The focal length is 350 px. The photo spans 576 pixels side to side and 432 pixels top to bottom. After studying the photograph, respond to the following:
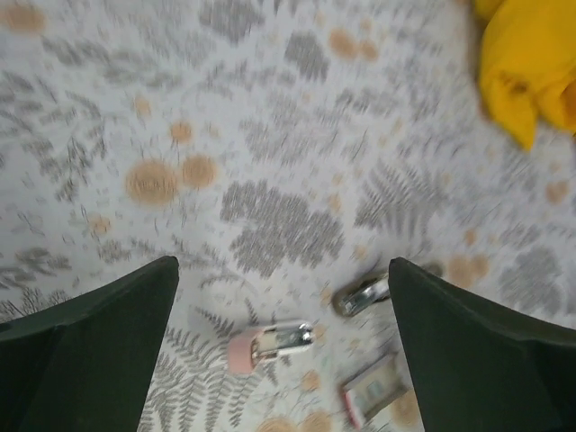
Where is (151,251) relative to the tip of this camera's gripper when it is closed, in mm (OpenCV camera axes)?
(-106, 6, 128)

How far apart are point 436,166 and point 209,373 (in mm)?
363

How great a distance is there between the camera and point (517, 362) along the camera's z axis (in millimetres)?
67

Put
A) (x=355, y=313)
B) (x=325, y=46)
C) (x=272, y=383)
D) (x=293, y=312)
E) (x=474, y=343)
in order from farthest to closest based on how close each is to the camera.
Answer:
(x=325, y=46)
(x=355, y=313)
(x=293, y=312)
(x=272, y=383)
(x=474, y=343)

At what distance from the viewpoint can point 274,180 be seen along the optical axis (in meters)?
0.340

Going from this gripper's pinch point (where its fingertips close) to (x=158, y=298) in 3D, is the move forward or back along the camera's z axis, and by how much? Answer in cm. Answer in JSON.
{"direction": "back", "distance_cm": 2.1}

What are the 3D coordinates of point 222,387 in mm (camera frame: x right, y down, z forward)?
(-54, 134, 279)

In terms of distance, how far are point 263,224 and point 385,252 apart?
0.145 metres

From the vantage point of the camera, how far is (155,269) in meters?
0.127

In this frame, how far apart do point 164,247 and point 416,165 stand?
12.32 inches

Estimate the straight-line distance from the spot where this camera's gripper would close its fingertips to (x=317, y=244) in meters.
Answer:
0.199

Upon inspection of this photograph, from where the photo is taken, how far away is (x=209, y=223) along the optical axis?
0.303 metres

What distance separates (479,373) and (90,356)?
93 millimetres

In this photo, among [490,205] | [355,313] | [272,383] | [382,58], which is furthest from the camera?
[490,205]

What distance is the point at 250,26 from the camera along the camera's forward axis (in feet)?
1.206

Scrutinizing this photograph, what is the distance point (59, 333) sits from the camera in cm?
7.4

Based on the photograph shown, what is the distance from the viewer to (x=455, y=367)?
9.1 centimetres

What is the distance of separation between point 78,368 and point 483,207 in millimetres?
510

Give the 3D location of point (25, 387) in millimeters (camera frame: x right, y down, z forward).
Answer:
(-49, 31, 64)

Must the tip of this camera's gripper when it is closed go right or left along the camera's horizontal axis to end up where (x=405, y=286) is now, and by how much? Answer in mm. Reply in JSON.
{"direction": "right", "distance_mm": 47}

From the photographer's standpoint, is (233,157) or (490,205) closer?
(233,157)

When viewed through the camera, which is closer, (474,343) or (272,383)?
(474,343)

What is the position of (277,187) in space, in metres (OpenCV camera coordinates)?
(-0.012, -0.032, 0.340)

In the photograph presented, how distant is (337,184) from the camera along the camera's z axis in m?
0.374

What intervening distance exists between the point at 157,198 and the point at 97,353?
215 mm

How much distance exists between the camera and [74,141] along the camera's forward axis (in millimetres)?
269
